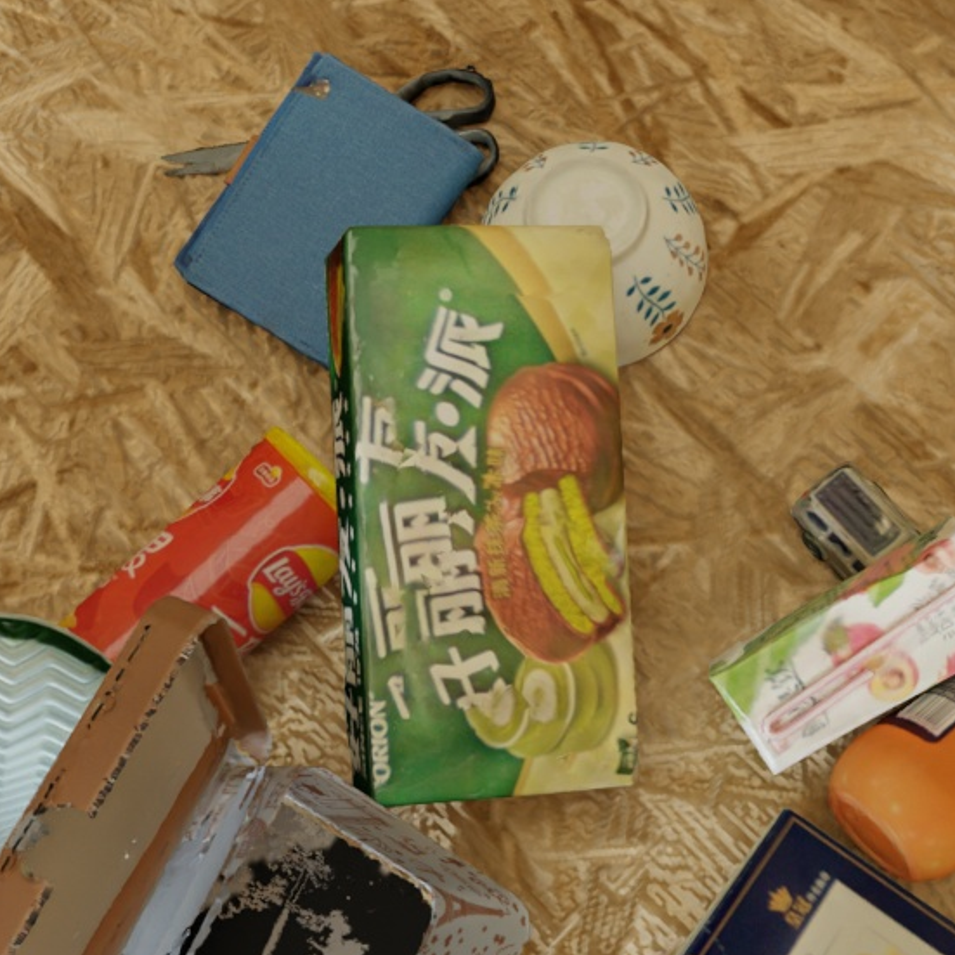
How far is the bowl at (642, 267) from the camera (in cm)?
75.3
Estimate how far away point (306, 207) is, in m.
0.759
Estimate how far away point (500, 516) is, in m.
0.642
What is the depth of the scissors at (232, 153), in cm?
80.7
